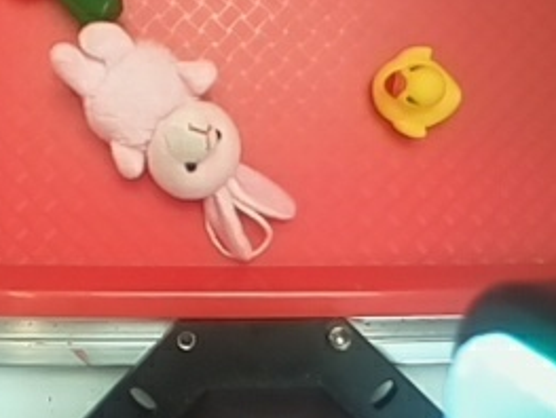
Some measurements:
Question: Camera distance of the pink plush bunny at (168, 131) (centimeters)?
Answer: Roughly 25.1 centimeters.

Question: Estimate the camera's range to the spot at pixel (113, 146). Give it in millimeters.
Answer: Close to 260 millimeters.

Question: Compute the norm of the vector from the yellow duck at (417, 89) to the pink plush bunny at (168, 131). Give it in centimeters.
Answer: Estimated: 9.5 centimeters.

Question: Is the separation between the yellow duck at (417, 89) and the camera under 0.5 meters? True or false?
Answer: True

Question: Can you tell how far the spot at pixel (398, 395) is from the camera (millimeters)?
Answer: 278 millimeters from the camera.

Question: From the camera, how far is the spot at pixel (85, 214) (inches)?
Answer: 10.9 inches or so.

